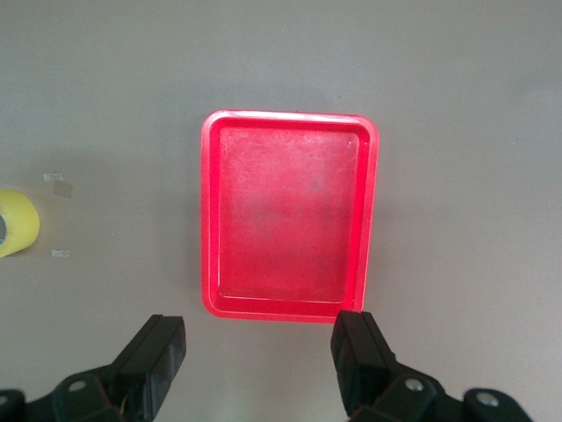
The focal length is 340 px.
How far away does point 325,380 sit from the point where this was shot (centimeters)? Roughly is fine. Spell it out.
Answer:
Sixty-two centimetres
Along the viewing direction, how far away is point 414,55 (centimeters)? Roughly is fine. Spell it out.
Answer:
Fifty-one centimetres
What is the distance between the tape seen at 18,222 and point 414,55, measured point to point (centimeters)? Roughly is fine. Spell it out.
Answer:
Sixty-seven centimetres
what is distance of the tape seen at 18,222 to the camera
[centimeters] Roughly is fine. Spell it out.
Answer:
Fifty-four centimetres
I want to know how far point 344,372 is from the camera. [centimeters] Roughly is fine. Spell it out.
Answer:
Thirteen centimetres
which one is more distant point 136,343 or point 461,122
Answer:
Point 461,122
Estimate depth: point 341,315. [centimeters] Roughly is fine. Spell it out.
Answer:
Fifteen centimetres
